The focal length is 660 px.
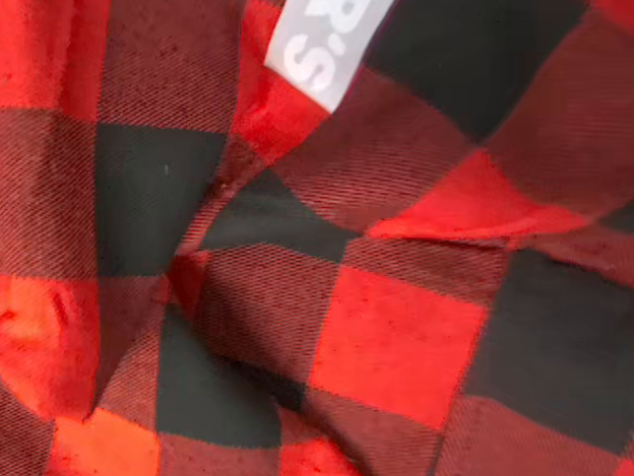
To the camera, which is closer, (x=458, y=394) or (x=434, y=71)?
(x=434, y=71)

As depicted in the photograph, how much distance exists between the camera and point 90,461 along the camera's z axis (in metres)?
0.209

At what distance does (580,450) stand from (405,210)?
77mm

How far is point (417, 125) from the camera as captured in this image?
171mm

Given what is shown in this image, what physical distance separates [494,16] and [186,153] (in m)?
0.078

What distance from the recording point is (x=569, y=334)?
0.196 metres

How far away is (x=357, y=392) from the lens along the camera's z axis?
0.692 feet

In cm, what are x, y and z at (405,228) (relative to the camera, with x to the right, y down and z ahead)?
(2.0, -0.3, 18.4)

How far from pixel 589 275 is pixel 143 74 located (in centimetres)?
12.3

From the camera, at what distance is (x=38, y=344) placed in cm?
15.3

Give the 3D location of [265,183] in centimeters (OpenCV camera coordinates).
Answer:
(-1.5, -1.4, 18.2)

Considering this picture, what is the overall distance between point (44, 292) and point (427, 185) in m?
0.096

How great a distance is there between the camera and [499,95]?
0.166m

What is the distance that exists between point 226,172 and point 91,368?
0.063 m

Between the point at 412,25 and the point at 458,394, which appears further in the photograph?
the point at 458,394

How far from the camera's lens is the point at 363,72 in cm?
17.2

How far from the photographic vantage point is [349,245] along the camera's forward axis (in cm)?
20.1

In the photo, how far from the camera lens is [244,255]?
20.7 centimetres

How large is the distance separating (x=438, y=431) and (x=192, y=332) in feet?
0.242

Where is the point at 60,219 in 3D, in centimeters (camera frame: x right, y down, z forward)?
(-6.2, -0.4, 15.3)
